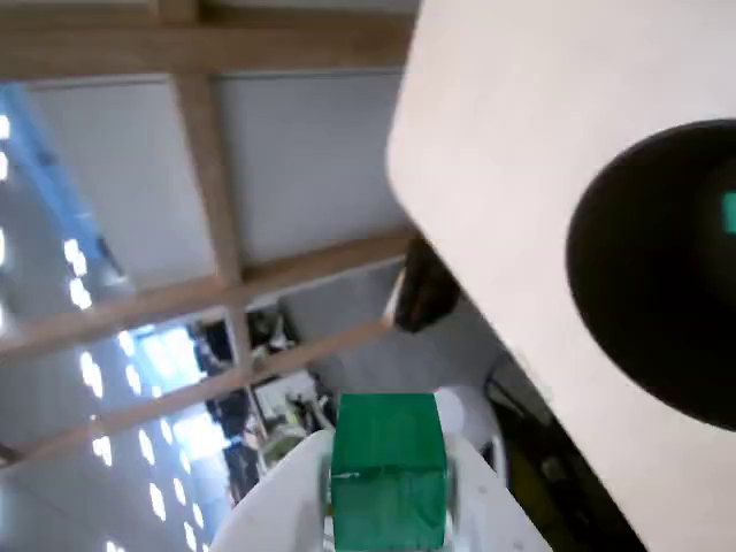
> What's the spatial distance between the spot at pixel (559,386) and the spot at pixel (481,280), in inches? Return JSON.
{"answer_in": 3.7}
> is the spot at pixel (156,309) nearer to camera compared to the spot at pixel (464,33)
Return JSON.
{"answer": false}
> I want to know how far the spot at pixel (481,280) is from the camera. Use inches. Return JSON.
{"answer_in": 12.5}
